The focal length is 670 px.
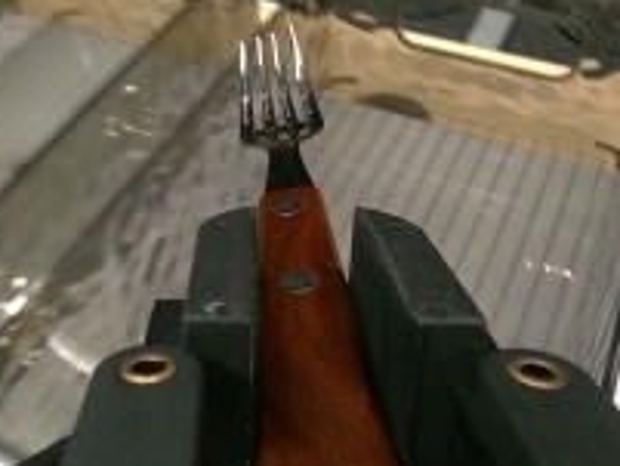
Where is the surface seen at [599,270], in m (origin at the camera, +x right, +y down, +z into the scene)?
(0.109, 0.014, 0.267)

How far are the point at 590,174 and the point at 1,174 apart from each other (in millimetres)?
285

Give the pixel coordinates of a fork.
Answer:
(282,128)

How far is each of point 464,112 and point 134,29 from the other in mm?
198

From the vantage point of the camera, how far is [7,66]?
1.251ft

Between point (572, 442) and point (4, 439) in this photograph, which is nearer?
point (572, 442)

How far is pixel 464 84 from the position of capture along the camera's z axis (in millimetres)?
339

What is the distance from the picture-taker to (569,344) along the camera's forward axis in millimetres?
266

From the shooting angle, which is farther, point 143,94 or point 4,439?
point 143,94

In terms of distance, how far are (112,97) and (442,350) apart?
216 mm

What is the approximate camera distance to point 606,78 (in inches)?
12.16

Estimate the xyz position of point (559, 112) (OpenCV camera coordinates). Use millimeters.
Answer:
(116, -57, 327)

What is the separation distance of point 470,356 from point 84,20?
1.291 ft

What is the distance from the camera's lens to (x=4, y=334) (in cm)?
24.3

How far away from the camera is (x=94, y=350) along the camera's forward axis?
26.5cm

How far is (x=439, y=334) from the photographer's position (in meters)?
0.072

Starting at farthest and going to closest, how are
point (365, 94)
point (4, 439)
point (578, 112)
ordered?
point (365, 94)
point (578, 112)
point (4, 439)

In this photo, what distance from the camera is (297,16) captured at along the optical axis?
0.307 m
